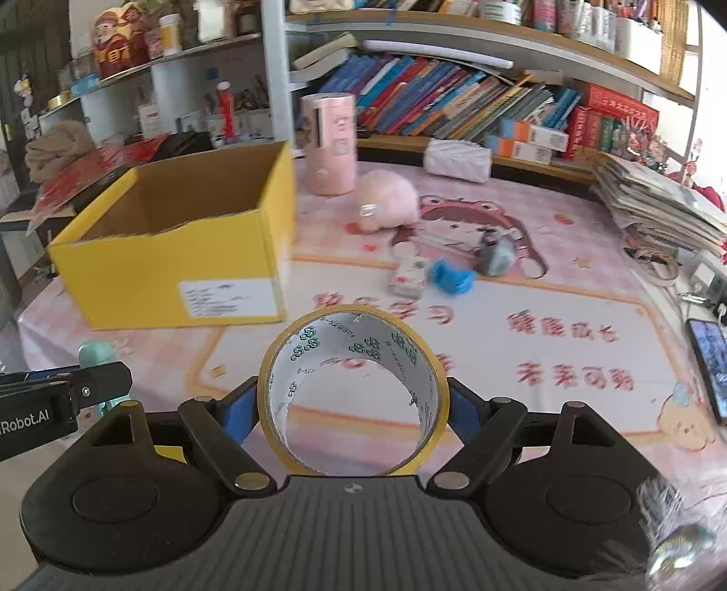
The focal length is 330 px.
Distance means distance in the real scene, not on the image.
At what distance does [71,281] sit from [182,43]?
31.27 inches

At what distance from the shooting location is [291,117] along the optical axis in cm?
65.5

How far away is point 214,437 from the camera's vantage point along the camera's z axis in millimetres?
70

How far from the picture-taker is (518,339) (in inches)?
11.63

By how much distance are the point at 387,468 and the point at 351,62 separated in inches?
29.68

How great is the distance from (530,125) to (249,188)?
0.56 m

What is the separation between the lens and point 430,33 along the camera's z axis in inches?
22.35

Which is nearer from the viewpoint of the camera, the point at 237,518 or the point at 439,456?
the point at 237,518

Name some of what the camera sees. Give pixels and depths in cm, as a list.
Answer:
- grey pouch (498,255): 34.4 cm
- bookshelves (455,100): 61.3 cm
- pink cylinder (330,143): 47.5 cm
- small white carton (409,275): 34.9 cm
- pink plush toy (386,200): 39.6 cm
- bench (545,291): 34.7 cm

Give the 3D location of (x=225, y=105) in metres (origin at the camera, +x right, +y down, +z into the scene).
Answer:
(-0.287, -0.450, 0.645)

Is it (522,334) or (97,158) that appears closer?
(522,334)

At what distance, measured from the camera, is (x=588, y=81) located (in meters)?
0.56

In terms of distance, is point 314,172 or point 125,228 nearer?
point 125,228

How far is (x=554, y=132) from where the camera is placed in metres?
0.54

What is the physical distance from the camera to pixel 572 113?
21.31 inches

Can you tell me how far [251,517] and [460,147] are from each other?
660 mm

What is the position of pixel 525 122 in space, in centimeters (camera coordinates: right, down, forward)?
(35.9, -36.7, 55.9)

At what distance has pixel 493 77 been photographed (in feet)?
1.84
